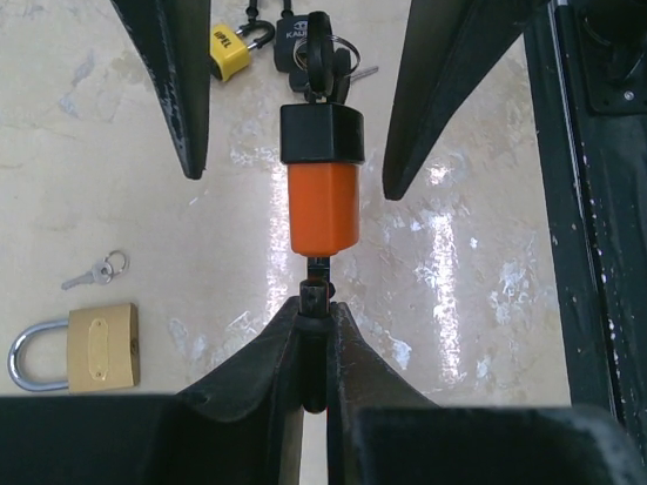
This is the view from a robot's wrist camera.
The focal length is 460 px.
Looking through the camera, pixel (72,126) is about 43.7 centimetres away.
The estimated depth of pixel (103,302) from the camera is 39.6 centimetres.
Measured in 3D, the distance from pixel (491,184) to pixel (145,316) is 32.9 centimetres.
The estimated distance from pixel (72,126) to pixel (22,173) is 6.1 centimetres.
Measured point to point, pixel (377,75) and pixel (467,291) are 22.6 centimetres apart.
